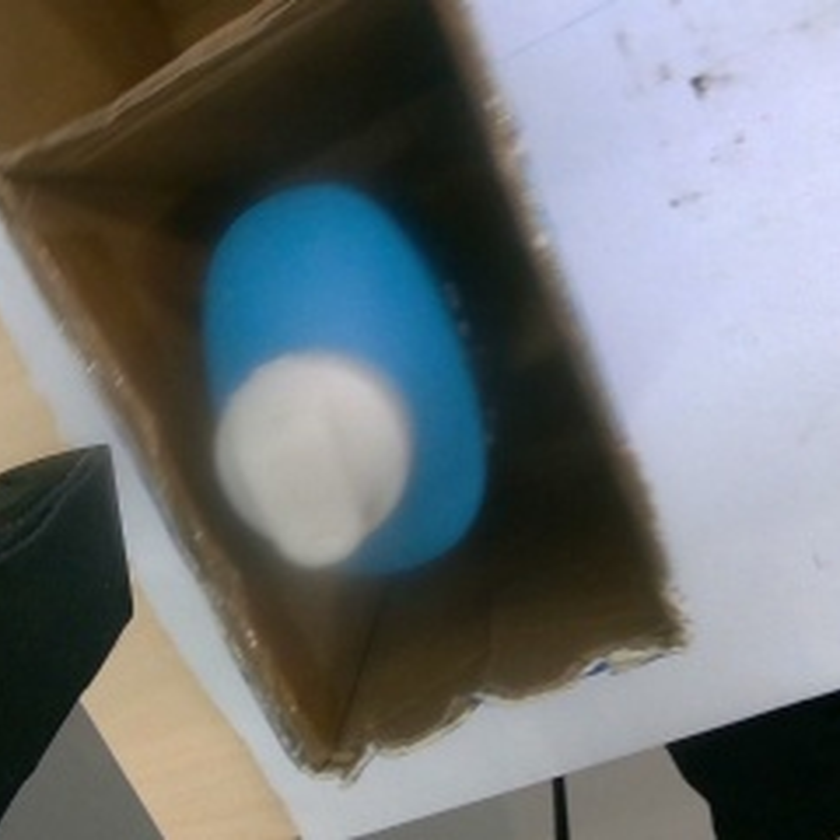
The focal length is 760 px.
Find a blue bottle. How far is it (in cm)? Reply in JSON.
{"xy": [351, 470], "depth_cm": 12.2}
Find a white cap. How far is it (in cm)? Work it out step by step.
Position in the image: (309, 432)
Opposite edges: (249, 523), (380, 377)
Apparent span = √((380 - 249)² + (523 - 377)²) = 196 px
Physical span ≈ 3.2 cm
Depth = focal length × physical span / apparent span = 760 × 3.2 / 196 = 12.4 cm
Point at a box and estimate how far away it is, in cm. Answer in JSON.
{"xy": [145, 110], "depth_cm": 14.9}
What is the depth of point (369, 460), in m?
0.12
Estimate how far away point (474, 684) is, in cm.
18.0
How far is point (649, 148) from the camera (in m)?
0.29
